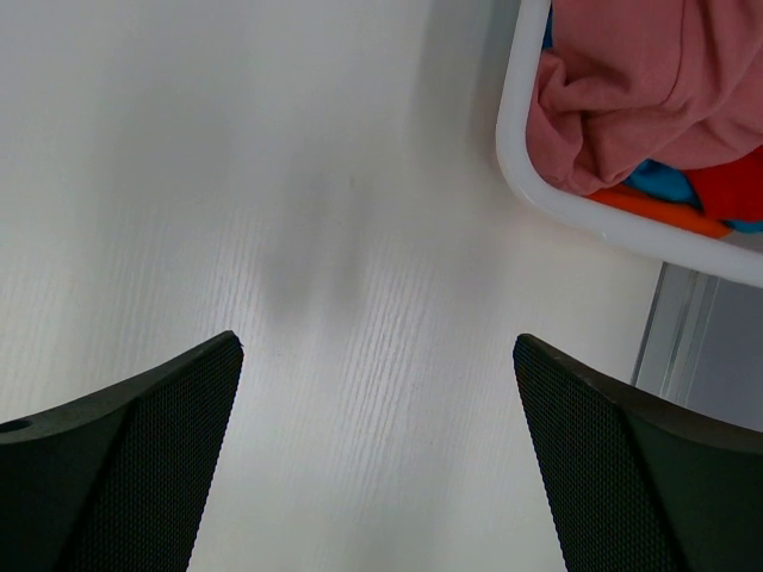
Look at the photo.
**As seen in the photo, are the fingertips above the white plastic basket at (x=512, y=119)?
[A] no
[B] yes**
A

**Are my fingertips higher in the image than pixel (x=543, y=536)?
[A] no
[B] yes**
B

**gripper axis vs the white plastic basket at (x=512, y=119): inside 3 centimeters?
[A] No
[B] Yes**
A

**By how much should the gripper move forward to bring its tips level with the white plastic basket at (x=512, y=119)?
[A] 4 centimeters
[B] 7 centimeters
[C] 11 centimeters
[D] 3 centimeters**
C

